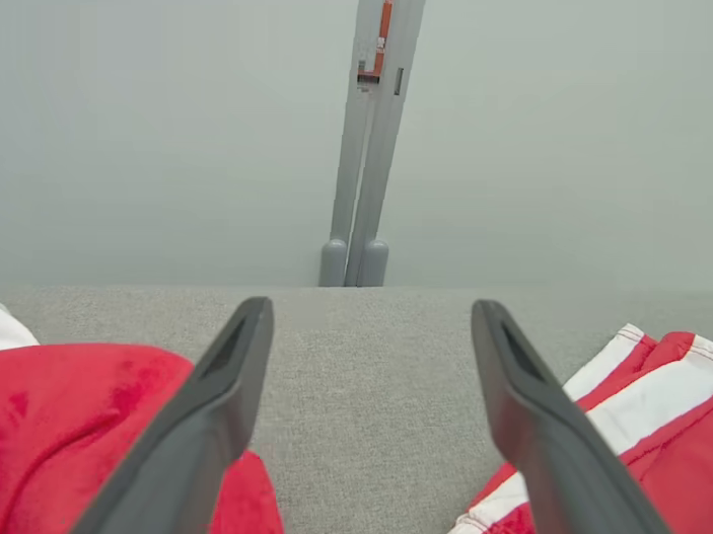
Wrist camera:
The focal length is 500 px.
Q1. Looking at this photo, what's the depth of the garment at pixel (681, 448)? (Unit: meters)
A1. Maybe 0.311 meters.

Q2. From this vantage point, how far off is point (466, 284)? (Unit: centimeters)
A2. 89.5 centimeters or so.

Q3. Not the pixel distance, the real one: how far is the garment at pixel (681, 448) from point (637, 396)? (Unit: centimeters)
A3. Close to 4.4 centimeters.

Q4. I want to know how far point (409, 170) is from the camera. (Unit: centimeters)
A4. Maybe 74.3 centimeters.

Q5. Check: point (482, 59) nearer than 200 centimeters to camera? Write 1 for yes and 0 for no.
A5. 1

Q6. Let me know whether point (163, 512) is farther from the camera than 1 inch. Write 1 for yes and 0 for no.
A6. 1

